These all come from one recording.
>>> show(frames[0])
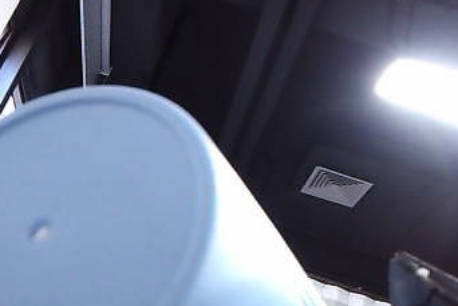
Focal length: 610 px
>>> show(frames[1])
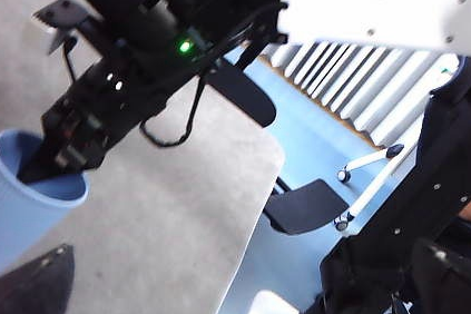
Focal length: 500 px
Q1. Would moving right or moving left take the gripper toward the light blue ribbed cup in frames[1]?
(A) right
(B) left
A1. (B) left

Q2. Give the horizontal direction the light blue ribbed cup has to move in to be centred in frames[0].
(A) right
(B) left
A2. (A) right

